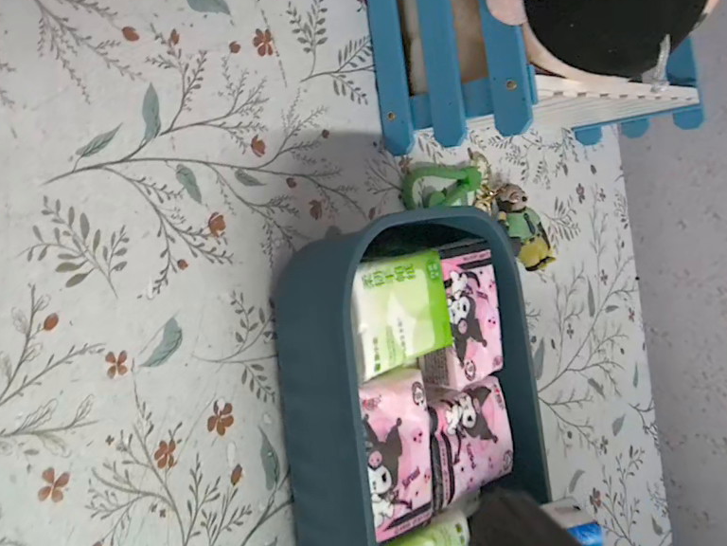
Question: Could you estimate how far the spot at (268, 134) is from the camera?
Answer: 0.373 m

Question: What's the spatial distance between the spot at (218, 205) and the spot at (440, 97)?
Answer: 0.168 m

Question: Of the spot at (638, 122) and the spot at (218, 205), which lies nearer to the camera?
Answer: the spot at (218, 205)

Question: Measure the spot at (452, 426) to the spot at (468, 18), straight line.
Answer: 0.231 m

